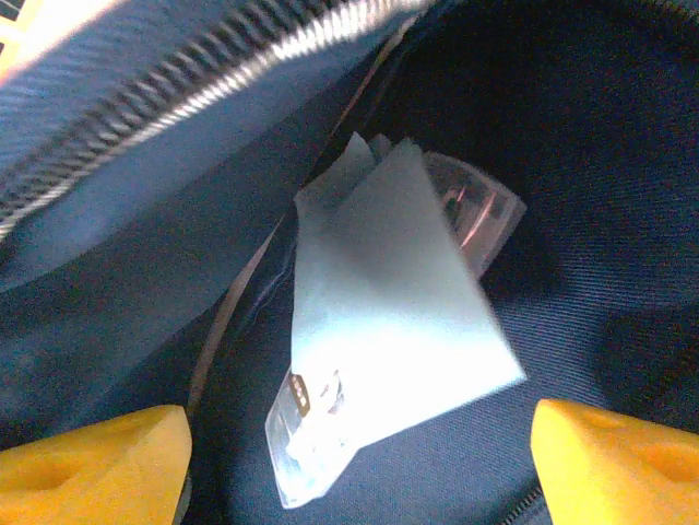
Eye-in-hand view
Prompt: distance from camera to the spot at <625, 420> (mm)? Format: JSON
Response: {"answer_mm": 78}

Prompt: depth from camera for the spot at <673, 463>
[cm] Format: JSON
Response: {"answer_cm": 7.0}

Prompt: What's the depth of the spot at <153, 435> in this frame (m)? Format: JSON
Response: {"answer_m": 0.079}

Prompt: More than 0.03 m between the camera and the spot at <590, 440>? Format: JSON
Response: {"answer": true}

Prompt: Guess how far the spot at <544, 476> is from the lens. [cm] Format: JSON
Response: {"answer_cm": 8.8}

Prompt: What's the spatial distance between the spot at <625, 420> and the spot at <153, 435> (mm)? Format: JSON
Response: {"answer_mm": 86}

